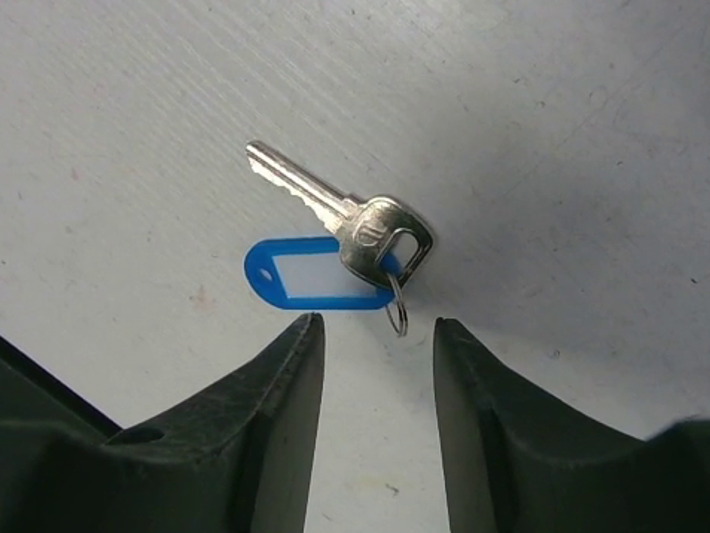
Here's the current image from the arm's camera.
Relative to the camera, is the spot at pixel [277, 462] farther off than the spot at pixel [380, 197]? Answer: no
Relative to the camera, is the spot at pixel [673, 310] farther off than the spot at pixel [229, 127]? Answer: no
Relative to the camera, is the spot at pixel [654, 82] farther off than the spot at pixel [149, 349]? Answer: no
How far back from the lens is the spot at pixel [204, 0] in cm? Answer: 13.2
Based on this photo, what's the distance between the spot at pixel [654, 82] and the spot at pixel [149, 349] in cm? Answer: 19.9
